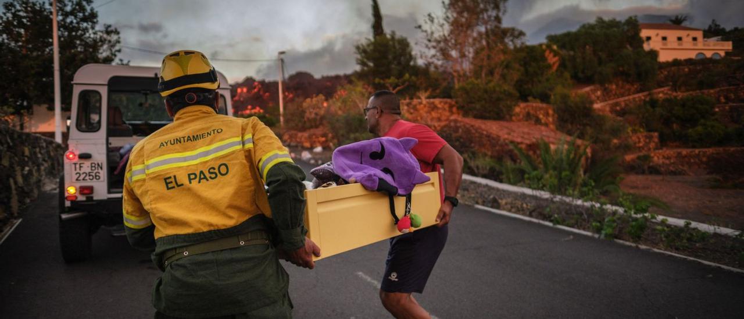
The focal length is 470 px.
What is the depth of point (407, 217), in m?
2.37
